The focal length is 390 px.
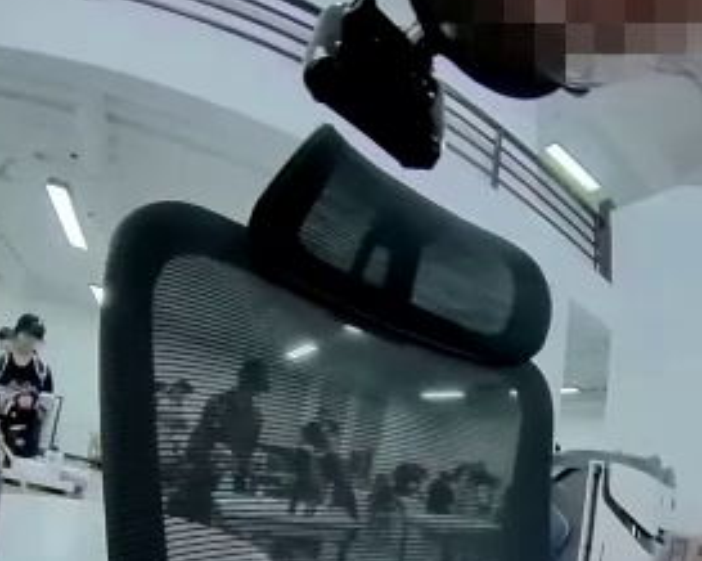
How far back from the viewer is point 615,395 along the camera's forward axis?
260.3 centimetres

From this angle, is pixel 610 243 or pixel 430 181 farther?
pixel 610 243

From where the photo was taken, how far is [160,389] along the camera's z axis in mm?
218

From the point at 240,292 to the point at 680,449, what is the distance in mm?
3013

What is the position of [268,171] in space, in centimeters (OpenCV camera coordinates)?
(-52.7, -72.3, 262.4)

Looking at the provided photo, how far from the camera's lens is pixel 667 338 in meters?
2.430

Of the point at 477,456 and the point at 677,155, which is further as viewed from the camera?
the point at 677,155

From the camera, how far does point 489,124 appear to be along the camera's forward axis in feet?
9.884

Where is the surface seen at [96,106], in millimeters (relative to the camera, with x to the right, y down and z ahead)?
(-1393, -1062, 2049)

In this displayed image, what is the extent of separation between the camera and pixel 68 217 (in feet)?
9.014

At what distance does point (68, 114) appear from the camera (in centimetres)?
221.2

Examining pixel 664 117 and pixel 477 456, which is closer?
pixel 477 456

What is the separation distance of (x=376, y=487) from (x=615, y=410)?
313.6cm

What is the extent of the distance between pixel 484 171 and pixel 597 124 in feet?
7.463

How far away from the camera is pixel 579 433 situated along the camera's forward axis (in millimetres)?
4565

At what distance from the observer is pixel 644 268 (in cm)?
288.3

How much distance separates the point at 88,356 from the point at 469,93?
5428 millimetres

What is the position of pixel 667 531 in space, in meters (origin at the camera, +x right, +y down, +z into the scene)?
(1.842, 1.273, 1.481)

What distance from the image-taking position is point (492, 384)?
1.319ft

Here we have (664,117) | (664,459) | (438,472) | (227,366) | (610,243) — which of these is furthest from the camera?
(664,117)

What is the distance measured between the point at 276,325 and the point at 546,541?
387mm

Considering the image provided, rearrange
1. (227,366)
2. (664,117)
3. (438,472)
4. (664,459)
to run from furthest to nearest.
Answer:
(664,117), (664,459), (438,472), (227,366)

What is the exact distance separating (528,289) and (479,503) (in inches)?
9.31
